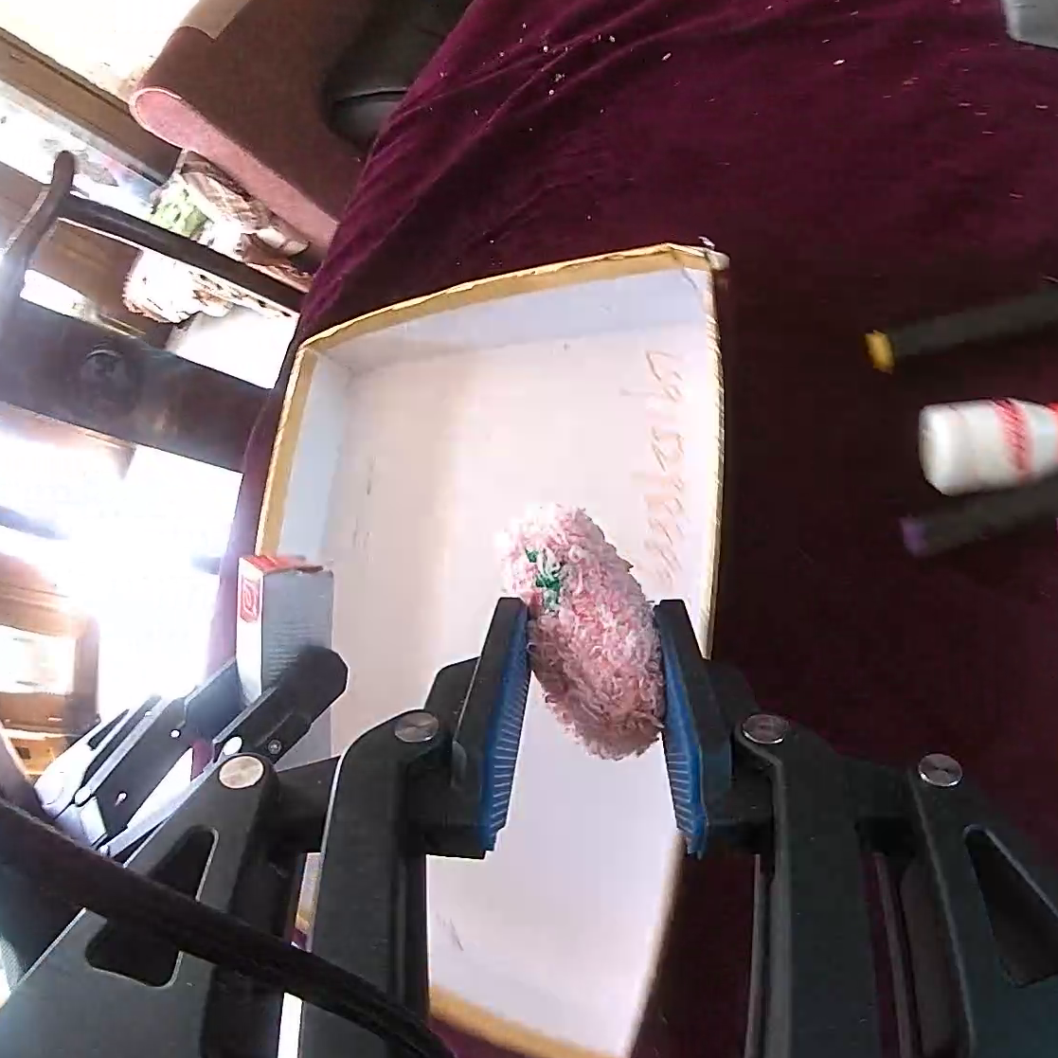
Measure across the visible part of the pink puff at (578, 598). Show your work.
True size ~ 5.4 cm
Endpoints: (549, 504), (627, 755)
Size in pixels = sqrt((627 - 549)**2 + (755 - 504)**2) = 263 px
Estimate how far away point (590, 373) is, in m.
0.24
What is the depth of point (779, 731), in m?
0.08
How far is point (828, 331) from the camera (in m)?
0.20
